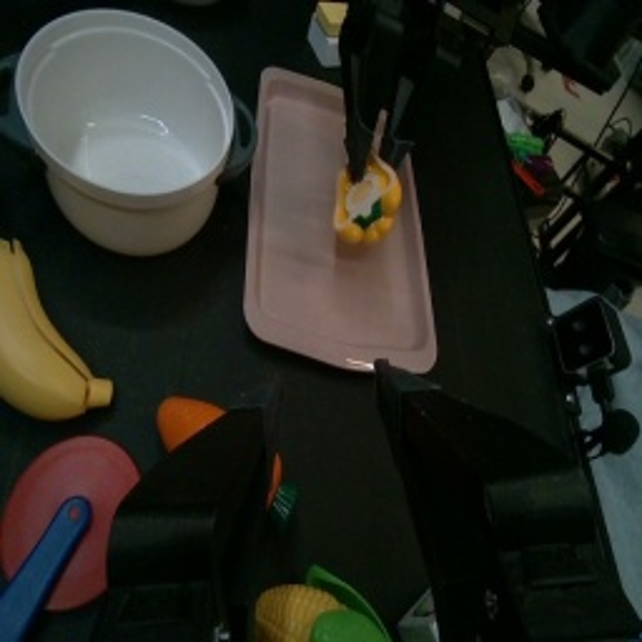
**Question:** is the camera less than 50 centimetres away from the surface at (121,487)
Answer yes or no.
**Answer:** yes

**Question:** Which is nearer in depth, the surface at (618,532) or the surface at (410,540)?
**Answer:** surface at (410,540)

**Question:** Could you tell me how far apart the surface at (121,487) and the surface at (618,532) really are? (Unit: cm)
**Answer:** 44.2

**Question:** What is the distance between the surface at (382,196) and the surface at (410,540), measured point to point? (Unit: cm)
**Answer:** 17.9

